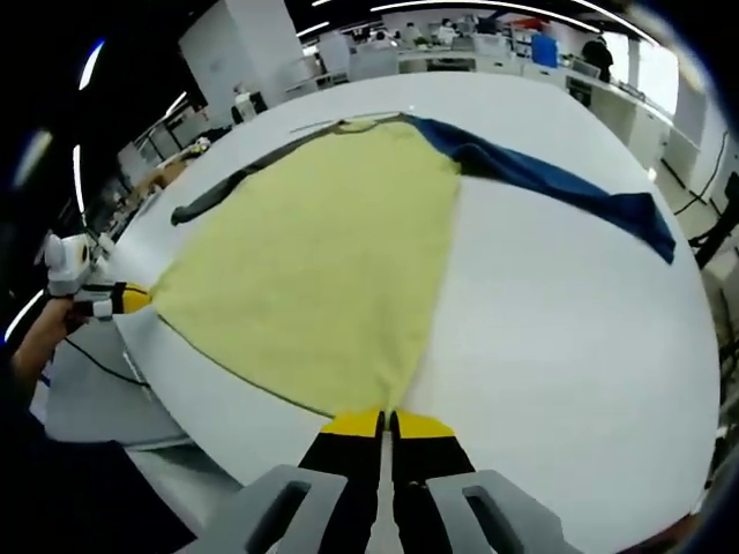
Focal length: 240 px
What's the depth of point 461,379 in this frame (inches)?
5 inches from the camera.

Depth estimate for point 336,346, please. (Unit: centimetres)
Close to 15 centimetres.

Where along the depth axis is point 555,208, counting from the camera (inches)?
Depth: 7 inches.

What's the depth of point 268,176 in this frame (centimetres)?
The camera is 32 centimetres from point 268,176.

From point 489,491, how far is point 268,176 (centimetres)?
About 42 centimetres apart.

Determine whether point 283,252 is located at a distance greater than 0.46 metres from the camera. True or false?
False

